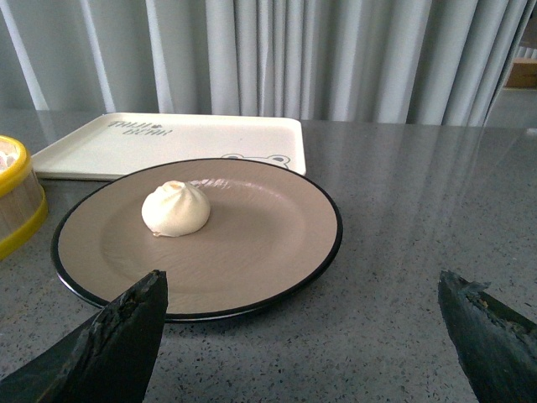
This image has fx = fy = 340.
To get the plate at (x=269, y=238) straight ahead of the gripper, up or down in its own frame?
down
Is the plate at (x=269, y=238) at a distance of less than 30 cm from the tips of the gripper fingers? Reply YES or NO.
YES
